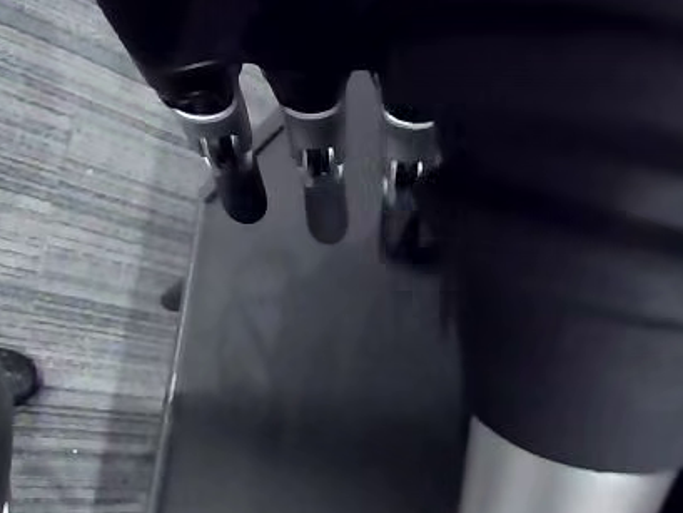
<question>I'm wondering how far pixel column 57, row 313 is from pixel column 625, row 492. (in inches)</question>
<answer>Close to 25.1 inches.</answer>
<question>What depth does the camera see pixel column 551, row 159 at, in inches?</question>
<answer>Pixel column 551, row 159 sits about 2.0 inches away.</answer>
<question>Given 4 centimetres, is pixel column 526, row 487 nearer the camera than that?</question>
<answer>no</answer>
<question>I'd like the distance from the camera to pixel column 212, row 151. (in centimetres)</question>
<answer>Estimated at 15.9 centimetres.</answer>
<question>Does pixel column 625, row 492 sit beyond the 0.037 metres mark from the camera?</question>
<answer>yes</answer>
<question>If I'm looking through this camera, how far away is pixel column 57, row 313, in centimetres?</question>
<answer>Close to 60.0 centimetres.</answer>
